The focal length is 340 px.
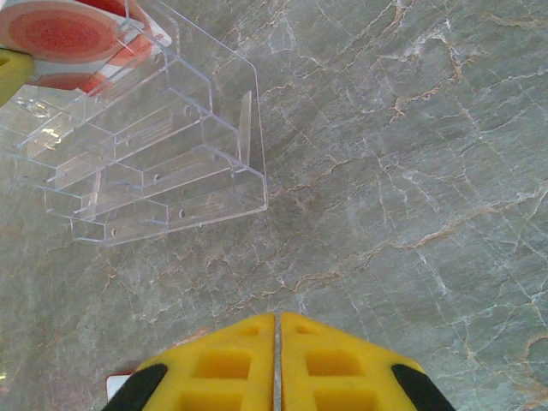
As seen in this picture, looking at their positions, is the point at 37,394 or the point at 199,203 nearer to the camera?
the point at 199,203

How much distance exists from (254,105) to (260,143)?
0.028 metres

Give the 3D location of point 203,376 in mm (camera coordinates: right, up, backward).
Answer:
(-16, -37, -70)

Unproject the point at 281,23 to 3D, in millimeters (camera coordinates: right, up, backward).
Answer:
(3, 121, -225)

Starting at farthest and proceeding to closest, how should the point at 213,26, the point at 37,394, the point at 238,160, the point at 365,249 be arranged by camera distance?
the point at 37,394 > the point at 213,26 > the point at 238,160 > the point at 365,249

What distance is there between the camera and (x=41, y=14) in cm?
14.7

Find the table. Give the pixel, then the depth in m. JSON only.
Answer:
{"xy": [411, 171], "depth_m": 0.167}

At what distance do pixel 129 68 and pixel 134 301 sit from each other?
0.640 ft

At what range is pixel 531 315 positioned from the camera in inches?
5.30

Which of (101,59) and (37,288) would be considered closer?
(101,59)

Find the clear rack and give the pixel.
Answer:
(145, 163)

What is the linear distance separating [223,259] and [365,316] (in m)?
0.104

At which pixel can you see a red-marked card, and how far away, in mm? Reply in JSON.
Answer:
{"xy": [64, 30], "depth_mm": 158}

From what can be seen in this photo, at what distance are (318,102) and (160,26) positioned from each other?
9.6cm

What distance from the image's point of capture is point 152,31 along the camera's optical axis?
0.168 m

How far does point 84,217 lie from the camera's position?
30.7 cm

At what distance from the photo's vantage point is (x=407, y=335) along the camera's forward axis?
0.161 m

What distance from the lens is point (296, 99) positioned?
21.1 centimetres

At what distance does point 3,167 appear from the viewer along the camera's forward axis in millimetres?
518

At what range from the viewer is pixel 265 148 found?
0.221 meters
